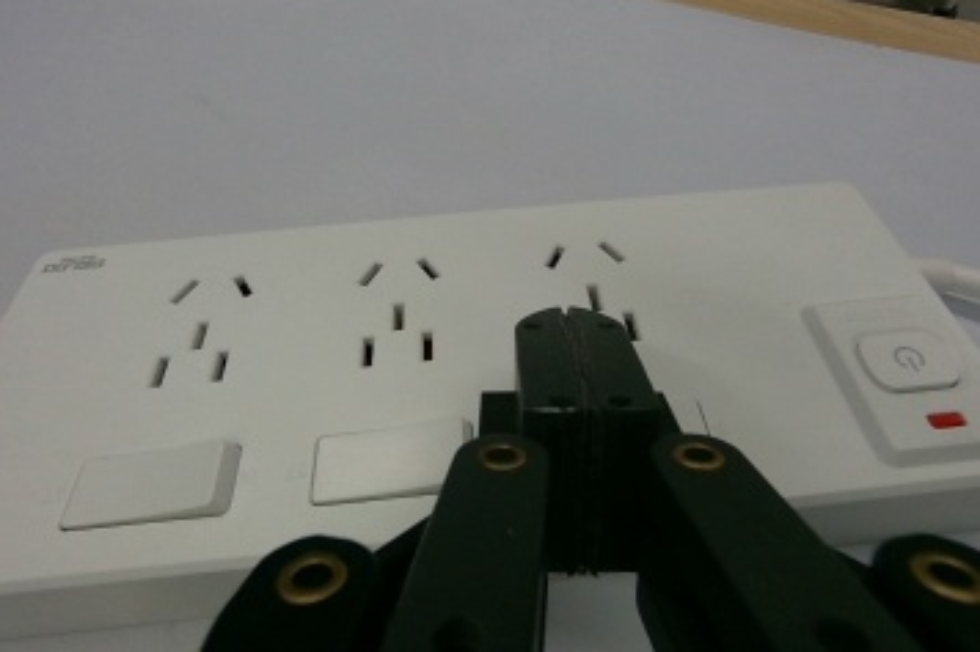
If you traced a finger across the picture starting from its left side, would it hit the white power strip after the main power button at <909, 359>? No.
Looking at a see-through print of this image from the printed side, is the main power button at <909, 359> to the left or right of the white power strip? Right.
